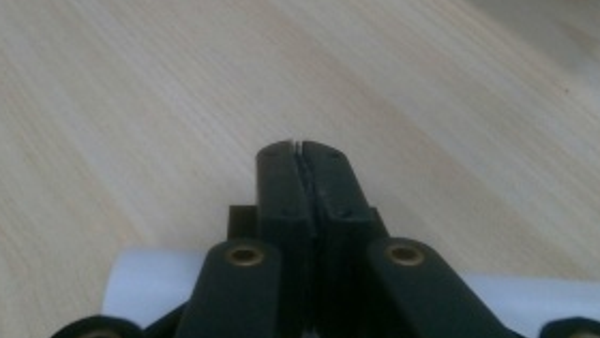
What's the camera's distance to point 106,274? [inches] Tell me briefly. 4.7 in.
depth of point 502,219 relative to point 39,326, how much more
[inches] Tell me briefly. By about 0.9 in.
Need depth of point 142,152 from the camera. [inches] Tell me briefly. Estimated at 5.2 in.
